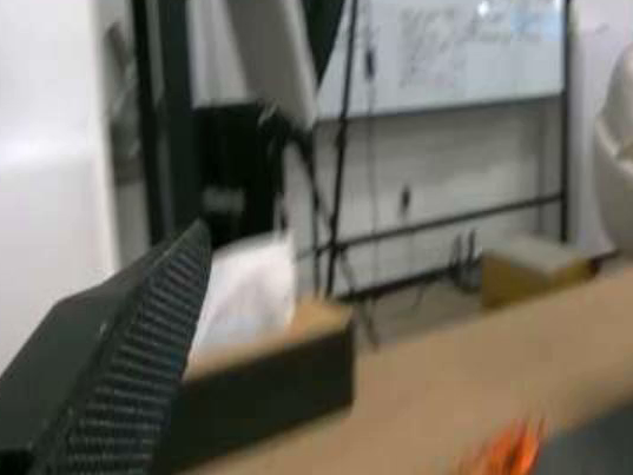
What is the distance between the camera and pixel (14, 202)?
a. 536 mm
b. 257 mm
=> a
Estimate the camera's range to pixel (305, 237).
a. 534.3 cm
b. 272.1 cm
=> b
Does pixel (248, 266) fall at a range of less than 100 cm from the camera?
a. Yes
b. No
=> a
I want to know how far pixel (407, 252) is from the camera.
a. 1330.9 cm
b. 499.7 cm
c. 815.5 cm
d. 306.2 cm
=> d
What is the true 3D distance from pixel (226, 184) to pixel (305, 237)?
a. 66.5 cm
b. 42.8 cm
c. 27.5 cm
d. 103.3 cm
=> b
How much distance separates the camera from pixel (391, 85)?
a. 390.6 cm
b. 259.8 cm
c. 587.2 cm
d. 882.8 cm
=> b
